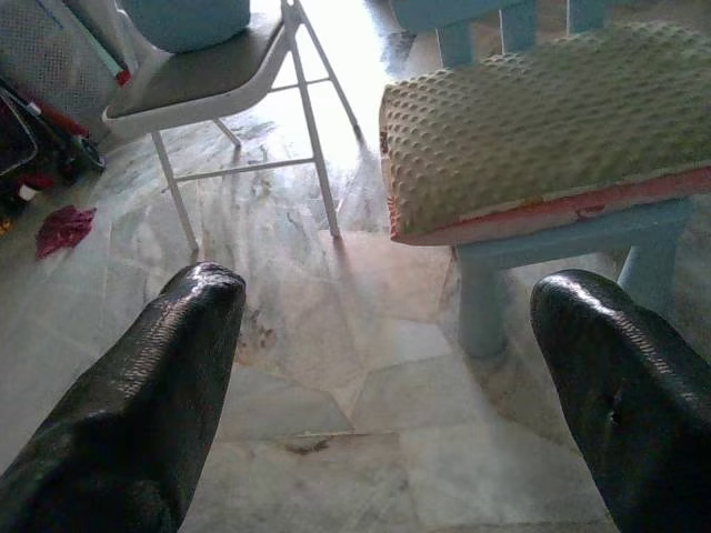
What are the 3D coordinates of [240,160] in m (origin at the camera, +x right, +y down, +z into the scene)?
(-0.351, -0.311, 1.350)

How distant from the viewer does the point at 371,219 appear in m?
1.065

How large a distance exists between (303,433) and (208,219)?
671 millimetres

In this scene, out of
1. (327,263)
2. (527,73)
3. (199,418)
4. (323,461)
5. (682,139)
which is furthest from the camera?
(327,263)

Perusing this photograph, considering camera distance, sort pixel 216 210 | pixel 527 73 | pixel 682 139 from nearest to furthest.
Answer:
pixel 682 139 < pixel 527 73 < pixel 216 210

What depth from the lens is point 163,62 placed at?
3.180 ft

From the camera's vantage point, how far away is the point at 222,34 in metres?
0.927

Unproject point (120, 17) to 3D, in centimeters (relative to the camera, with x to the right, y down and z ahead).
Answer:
(-51.4, -53.5, 97.7)

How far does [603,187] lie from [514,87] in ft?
0.563

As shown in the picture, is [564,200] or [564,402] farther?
[564,200]

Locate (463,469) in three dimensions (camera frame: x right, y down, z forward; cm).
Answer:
(16.6, 32.3, 71.5)

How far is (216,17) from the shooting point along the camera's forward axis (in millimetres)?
901

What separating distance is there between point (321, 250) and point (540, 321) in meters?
0.964

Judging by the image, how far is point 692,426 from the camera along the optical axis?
0.190 ft

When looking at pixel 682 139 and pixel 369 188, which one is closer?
pixel 682 139

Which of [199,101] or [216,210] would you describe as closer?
[199,101]

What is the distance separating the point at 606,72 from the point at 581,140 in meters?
0.111

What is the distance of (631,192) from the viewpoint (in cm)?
51.0

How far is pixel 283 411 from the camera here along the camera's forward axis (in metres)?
0.859

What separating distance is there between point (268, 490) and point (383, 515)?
211 millimetres

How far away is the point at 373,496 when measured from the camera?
0.729 meters

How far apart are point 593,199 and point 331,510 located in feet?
2.002

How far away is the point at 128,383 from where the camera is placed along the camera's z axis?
2.39 inches
